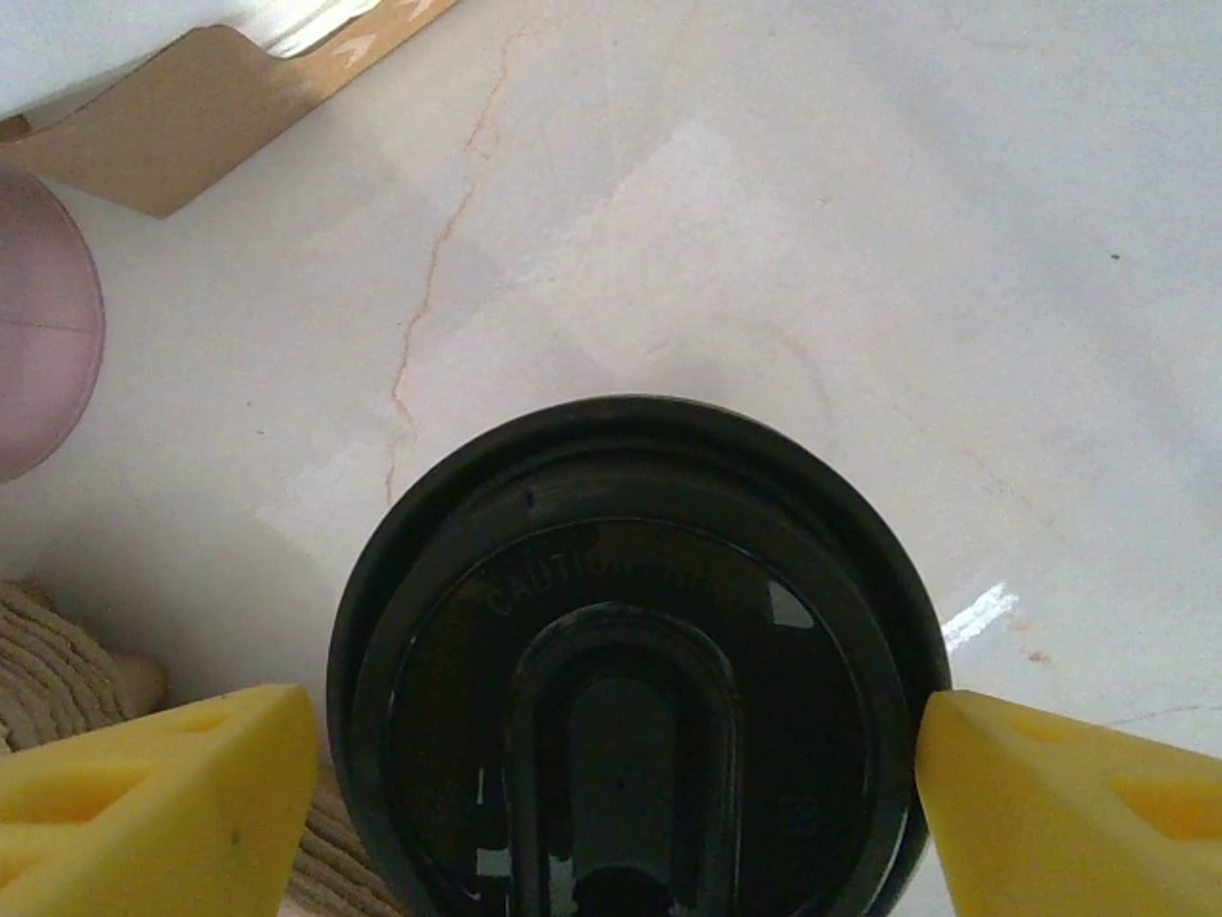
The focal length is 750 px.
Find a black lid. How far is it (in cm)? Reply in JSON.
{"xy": [638, 658], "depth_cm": 9.3}
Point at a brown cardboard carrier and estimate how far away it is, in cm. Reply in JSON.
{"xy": [210, 100], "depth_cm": 18.1}
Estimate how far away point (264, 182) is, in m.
0.215
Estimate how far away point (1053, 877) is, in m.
0.067
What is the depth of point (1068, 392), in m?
0.200
